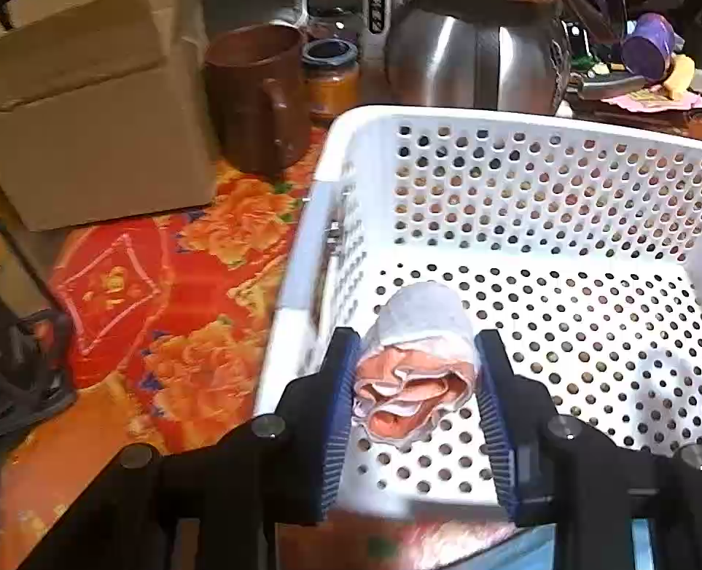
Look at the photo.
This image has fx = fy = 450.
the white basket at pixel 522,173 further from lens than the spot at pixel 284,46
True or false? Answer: false
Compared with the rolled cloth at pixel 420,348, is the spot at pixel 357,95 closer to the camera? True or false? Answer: false
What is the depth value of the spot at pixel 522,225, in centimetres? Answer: 29.4 cm
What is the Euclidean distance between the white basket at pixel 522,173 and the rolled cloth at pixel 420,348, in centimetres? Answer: 19.8 cm
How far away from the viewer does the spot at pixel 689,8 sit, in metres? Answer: 0.561 m
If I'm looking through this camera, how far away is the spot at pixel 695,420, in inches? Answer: 9.0 in
